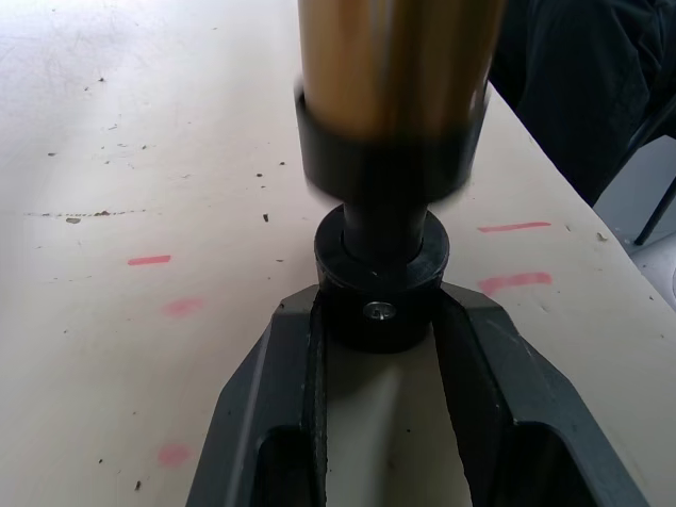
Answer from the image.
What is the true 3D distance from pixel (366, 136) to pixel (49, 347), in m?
0.090 m
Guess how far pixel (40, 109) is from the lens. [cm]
16.5 cm
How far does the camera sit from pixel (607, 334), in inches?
4.2 in
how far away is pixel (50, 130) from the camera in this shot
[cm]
15.6 cm
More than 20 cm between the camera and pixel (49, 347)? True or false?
false
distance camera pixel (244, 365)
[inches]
2.7 in
